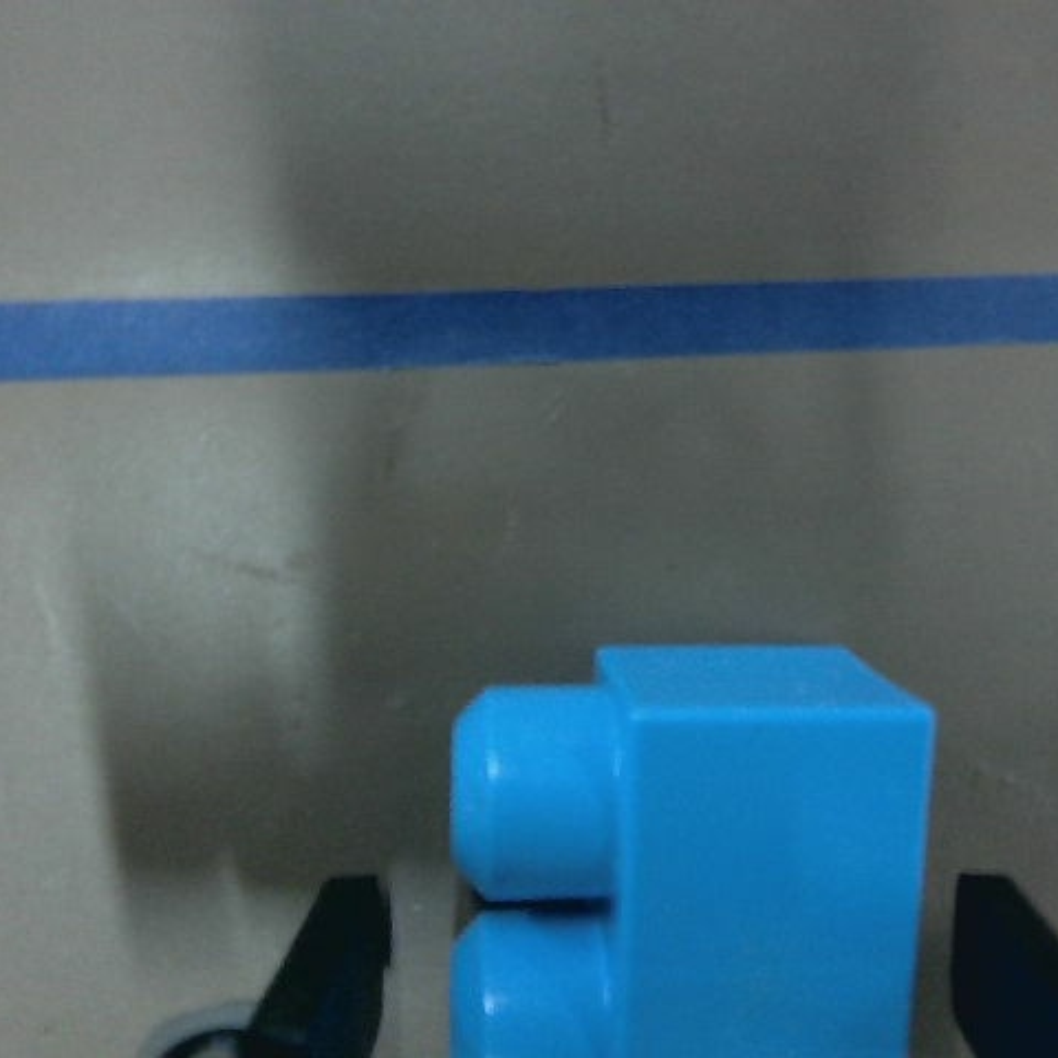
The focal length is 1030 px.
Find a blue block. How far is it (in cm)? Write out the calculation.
Pixel: (706, 816)
Edge pixels: (455, 853), (922, 853)
Size in the image = 922 - 455 = 467 px
True size: about 5.6 cm
Depth = focal length * true size / size in the image = 1030 * 5.6 / 467 = 12.4 cm
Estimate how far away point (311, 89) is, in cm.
13.3
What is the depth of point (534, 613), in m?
0.149
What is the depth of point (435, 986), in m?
0.157
